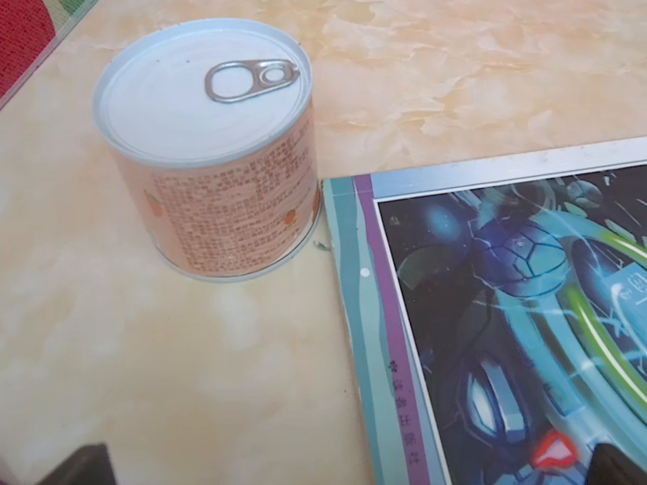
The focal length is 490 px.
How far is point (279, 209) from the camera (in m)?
0.173
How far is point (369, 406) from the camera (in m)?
0.156
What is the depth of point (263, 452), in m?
0.151
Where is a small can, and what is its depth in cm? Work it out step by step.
Pixel: (204, 98)
Opposite edges: (171, 28), (283, 259)
Apparent span = sqrt((283 - 171)^2 + (259 - 28)^2) = 257 px
Physical span: about 9.3 cm
Depth = focal length * physical span / apparent span = 490 * 9.3 / 257 = 17.7 cm
